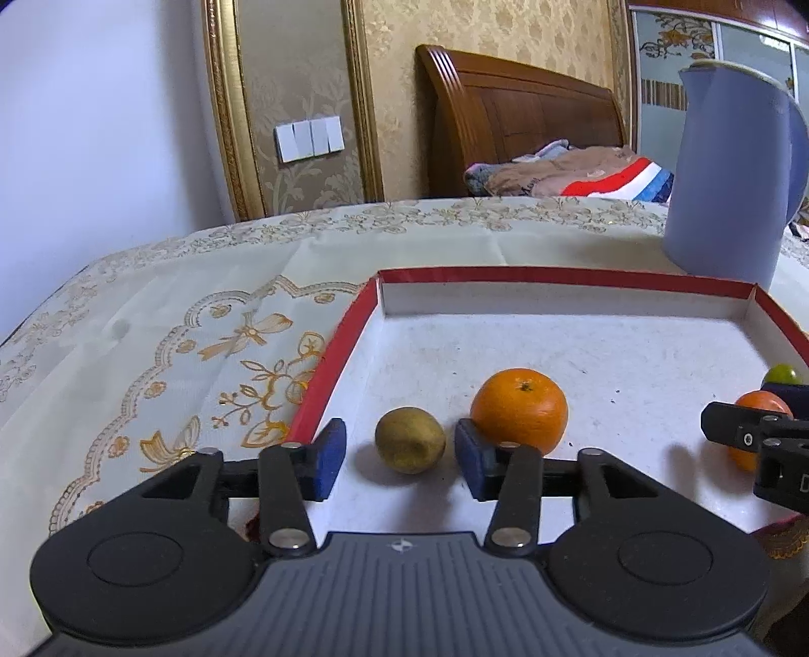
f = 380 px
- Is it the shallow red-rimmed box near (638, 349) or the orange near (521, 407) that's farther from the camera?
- the shallow red-rimmed box
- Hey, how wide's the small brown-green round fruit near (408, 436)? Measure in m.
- 0.028 meters
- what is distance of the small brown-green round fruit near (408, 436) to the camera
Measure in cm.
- 14.5 centimeters
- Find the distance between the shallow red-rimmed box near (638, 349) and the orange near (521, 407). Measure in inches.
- 4.8 inches
